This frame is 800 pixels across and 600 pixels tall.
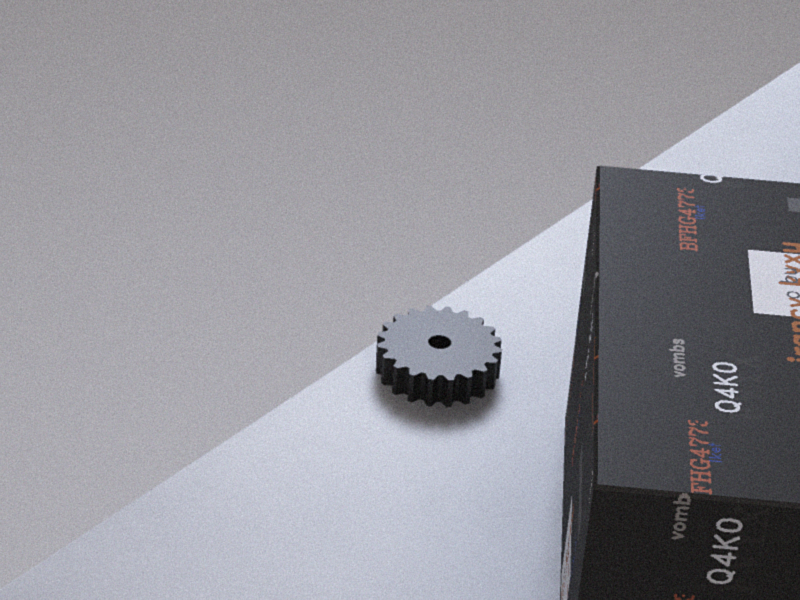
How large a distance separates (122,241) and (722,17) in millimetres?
847

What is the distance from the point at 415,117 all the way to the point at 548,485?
6.011ft

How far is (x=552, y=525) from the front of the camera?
0.536 m

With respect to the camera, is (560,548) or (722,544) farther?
(560,548)

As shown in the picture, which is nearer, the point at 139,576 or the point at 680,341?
the point at 680,341

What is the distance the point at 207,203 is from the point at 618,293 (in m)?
1.740

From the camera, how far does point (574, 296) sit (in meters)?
0.618

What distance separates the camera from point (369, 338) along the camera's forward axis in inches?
79.86

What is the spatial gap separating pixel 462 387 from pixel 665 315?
0.107 metres

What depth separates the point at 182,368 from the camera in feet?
6.479

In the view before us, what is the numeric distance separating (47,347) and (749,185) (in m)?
1.525

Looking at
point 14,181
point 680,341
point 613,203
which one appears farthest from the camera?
point 14,181

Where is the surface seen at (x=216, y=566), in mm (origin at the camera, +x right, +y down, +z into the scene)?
(-43, 63, 518)

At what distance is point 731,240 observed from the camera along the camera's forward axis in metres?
0.501

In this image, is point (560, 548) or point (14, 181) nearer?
point (560, 548)

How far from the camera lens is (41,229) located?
7.043 feet

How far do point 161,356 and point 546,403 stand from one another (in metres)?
1.435

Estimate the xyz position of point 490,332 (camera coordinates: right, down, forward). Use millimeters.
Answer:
(24, 9, 586)

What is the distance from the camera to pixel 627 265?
490 mm

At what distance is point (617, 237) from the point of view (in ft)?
1.639

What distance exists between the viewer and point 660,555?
435 millimetres

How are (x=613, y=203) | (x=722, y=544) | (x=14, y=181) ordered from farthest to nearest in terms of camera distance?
(x=14, y=181), (x=613, y=203), (x=722, y=544)

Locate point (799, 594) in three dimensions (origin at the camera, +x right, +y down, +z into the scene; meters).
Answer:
(0.080, 0.059, 0.438)
